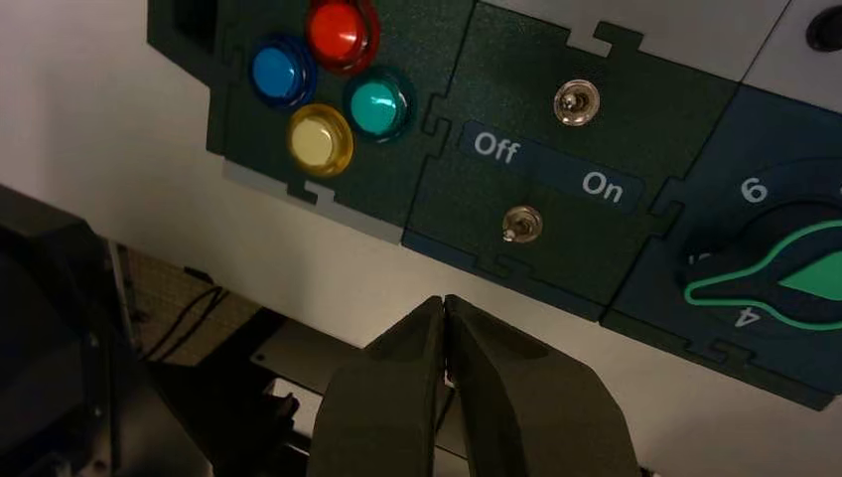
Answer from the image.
Determine whether the bottom switch is wider than 1.3 inches.
=> no
Estimate how far from the lens the bottom switch is. Report lengths in inches.
=> The bottom switch has a depth from the camera of 7.2 inches.
